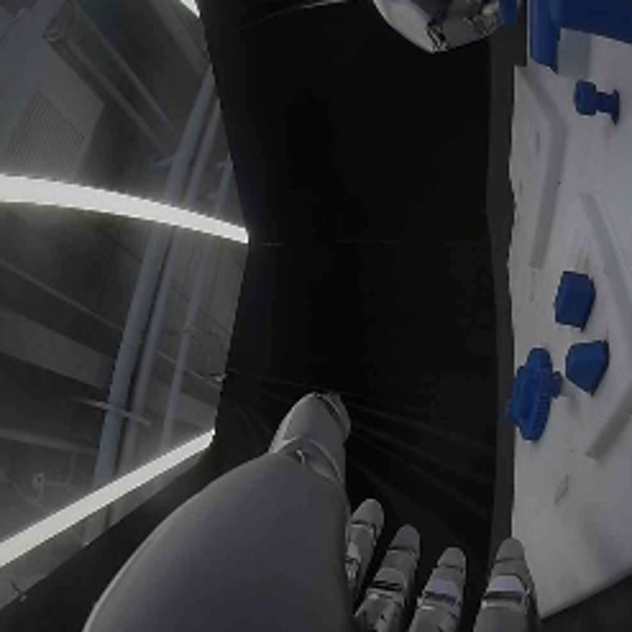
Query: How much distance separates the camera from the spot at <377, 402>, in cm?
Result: 127.5cm
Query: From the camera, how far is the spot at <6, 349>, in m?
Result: 1.521m
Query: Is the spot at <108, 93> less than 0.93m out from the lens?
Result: No
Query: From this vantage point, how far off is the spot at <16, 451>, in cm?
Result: 158.9cm
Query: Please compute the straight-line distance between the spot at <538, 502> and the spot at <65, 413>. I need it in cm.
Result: 249.1cm
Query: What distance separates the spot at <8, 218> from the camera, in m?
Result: 1.540m
